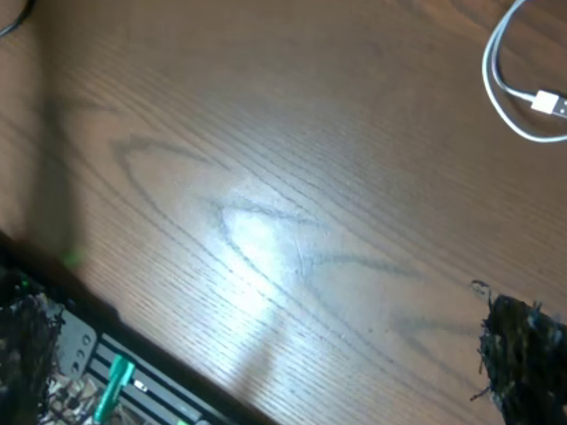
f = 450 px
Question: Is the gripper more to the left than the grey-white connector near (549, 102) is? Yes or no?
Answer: yes

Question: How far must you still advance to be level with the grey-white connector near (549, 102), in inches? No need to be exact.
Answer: 9 in

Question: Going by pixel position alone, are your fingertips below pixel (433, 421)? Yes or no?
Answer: no

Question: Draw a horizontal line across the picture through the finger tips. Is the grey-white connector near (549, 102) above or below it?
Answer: above

